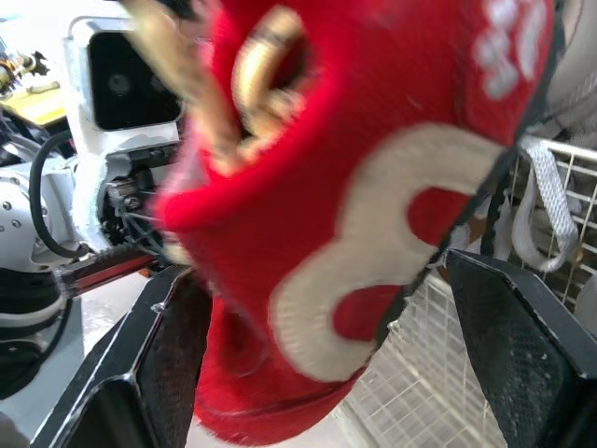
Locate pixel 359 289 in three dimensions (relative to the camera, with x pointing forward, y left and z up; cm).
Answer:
(7.9, -1.3, -1.4)

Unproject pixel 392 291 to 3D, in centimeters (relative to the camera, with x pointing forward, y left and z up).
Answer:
(8.4, -2.1, -1.5)

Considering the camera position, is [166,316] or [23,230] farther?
[23,230]

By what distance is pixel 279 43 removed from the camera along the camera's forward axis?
6.2 centimetres

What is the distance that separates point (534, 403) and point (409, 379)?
0.241 meters

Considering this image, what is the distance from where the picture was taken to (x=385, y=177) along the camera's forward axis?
67 mm

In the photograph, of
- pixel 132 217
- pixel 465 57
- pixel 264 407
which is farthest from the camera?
pixel 132 217

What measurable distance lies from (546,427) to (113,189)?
154mm

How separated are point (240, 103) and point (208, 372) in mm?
66

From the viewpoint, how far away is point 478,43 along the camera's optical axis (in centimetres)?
6.1

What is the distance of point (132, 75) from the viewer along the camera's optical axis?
152 millimetres

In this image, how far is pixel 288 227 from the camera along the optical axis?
0.218 feet

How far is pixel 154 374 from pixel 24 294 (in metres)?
0.248

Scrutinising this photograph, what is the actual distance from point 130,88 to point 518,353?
165 mm

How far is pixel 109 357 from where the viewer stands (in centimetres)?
6.1

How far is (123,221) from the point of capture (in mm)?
153

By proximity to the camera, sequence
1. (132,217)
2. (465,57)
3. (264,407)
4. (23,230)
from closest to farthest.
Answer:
(465,57)
(264,407)
(132,217)
(23,230)

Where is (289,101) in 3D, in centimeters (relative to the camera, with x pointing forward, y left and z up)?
(6.3, 0.2, 2.1)

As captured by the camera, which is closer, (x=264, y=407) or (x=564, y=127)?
(x=264, y=407)

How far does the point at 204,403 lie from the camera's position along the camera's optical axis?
94 millimetres

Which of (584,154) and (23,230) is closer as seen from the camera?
(584,154)

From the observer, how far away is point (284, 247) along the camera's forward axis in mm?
68
